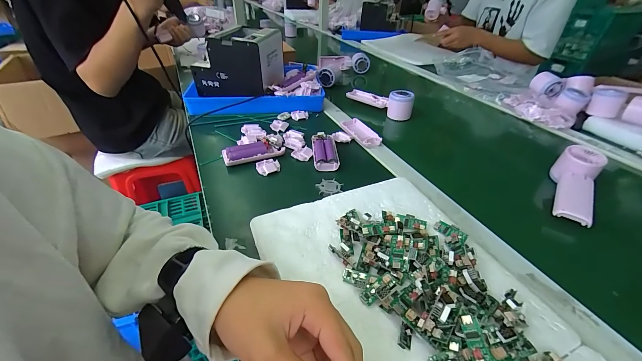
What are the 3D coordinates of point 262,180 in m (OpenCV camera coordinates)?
(-0.100, 0.000, 0.470)

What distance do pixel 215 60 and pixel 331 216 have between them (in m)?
0.460

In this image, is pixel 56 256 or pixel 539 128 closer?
pixel 56 256

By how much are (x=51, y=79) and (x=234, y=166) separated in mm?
650

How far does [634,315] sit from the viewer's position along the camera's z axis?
60.5 cm

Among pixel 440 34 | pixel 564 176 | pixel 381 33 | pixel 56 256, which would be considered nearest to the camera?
pixel 56 256

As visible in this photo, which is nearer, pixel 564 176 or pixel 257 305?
pixel 257 305

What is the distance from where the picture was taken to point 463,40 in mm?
1069

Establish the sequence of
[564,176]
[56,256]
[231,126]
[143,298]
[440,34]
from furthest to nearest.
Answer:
[440,34]
[231,126]
[564,176]
[143,298]
[56,256]

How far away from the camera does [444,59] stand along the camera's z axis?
3.069 feet

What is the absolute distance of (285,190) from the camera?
0.470 m

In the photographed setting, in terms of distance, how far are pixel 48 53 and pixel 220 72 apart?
0.426m

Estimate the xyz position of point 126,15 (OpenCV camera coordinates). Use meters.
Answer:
(-0.403, -0.341, 0.572)

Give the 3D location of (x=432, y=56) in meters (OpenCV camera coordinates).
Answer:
(0.411, -0.461, 1.023)

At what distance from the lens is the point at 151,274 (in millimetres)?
260

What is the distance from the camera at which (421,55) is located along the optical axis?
1129 millimetres

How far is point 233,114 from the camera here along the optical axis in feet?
2.030

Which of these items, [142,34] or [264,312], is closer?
[264,312]

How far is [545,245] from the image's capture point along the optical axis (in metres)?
0.737

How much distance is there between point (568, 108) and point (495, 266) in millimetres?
559

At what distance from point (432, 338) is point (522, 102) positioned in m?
0.690

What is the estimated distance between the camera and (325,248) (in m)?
0.328

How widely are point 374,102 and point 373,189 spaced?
0.319m
